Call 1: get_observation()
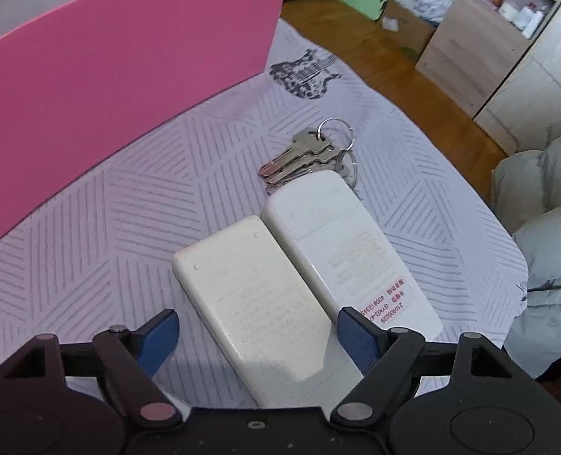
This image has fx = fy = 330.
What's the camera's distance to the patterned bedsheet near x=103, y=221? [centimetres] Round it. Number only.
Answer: 18
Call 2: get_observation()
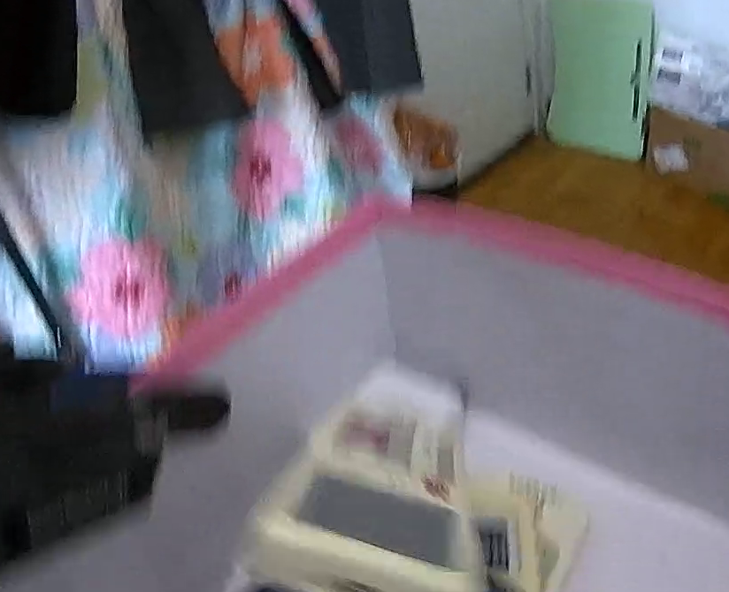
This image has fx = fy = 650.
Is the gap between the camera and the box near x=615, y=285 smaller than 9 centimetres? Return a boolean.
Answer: False
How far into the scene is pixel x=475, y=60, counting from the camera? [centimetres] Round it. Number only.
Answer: 202
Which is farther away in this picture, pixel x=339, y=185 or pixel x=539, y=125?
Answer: pixel x=539, y=125
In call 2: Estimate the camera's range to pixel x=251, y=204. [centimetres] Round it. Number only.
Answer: 109
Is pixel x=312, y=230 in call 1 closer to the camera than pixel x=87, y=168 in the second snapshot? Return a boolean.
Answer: True
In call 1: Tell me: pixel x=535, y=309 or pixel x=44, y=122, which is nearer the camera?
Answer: pixel x=44, y=122
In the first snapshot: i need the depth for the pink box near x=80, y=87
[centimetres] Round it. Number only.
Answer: 13
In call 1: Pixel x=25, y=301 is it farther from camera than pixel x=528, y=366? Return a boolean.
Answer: False
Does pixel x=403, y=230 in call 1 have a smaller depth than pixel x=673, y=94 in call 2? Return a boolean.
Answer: True
